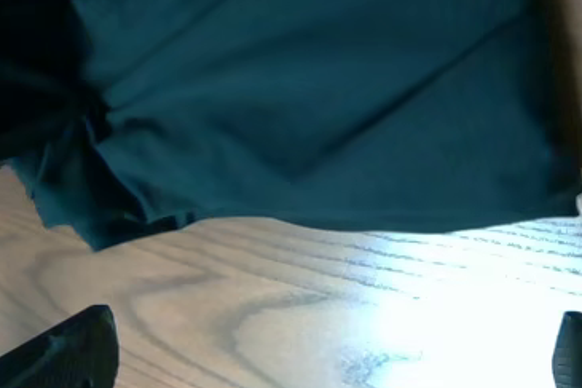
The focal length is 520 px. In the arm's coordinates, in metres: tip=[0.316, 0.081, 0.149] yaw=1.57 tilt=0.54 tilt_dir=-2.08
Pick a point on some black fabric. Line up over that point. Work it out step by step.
Black fabric: at (306, 43)
Spot straight below the gripper: (498, 188)
Error right in the picture ≈ -0.094 m
Error up in the picture ≈ 0.064 m
Picture right, in the arm's axes = (cos(yaw), sin(yaw)) = (cos(1.57), sin(1.57)) = (0.001, 1.000)
Picture up, in the arm's axes = (-sin(yaw), cos(yaw)) = (-1.000, 0.001)
Move = error right × picture right + error up × picture up = -0.094 × (0.001, 1.000) + 0.064 × (-1.000, 0.001) = (-0.064, -0.094) m
New position = tip + move = (0.316, 0.081) + (-0.064, -0.094) = (0.252, -0.013) m
Length of the move = √((-0.064)² + (-0.094)²) = 0.114 m
Lined up before the move (within 0.02 m)? 0.114 ≥ 0.02, so no
